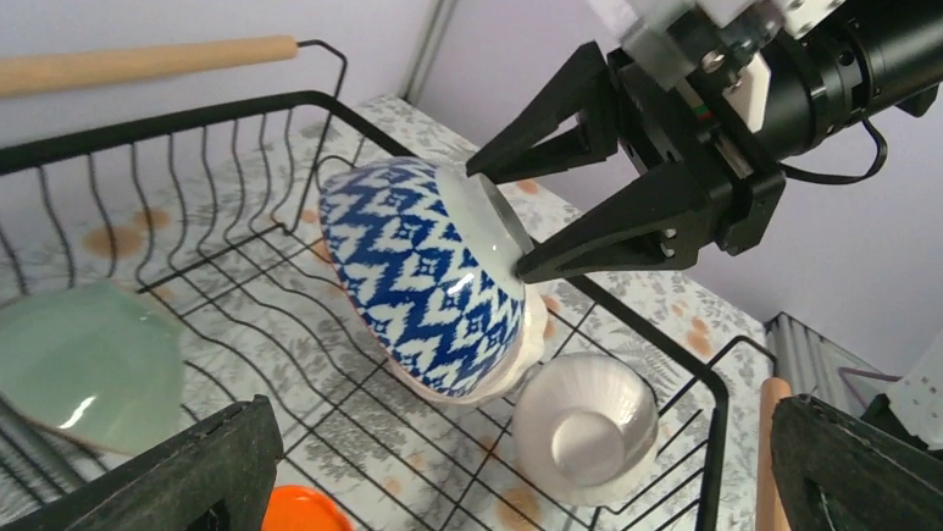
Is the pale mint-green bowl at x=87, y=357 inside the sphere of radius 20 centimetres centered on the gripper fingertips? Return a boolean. false
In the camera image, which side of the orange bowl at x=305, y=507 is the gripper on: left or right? right
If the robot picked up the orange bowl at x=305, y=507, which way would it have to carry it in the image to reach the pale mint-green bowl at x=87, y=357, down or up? up
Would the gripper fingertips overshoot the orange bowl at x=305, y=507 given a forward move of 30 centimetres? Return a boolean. true
